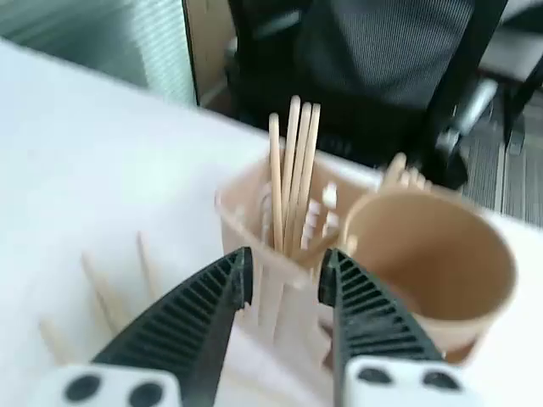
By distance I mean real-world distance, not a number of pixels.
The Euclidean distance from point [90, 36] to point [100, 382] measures 0.911 meters.
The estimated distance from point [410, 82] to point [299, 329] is 0.516 meters.
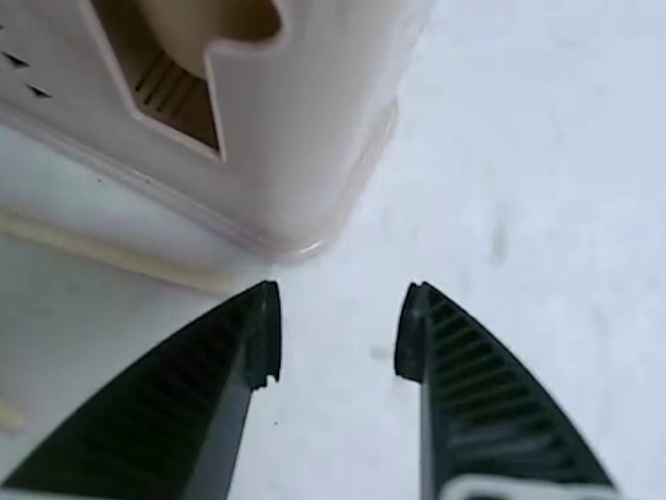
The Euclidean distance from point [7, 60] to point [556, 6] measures 0.188 meters.
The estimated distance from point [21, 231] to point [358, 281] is 0.104 meters.
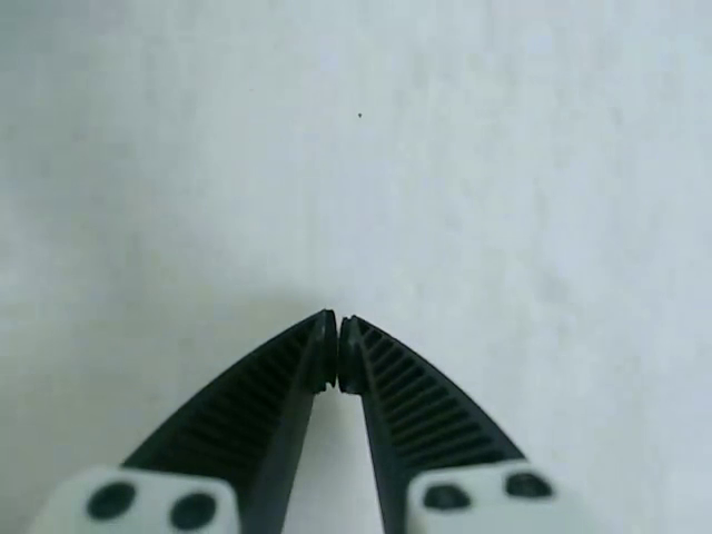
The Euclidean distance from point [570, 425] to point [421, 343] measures 0.048 meters.
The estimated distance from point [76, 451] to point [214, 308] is 0.055 meters.
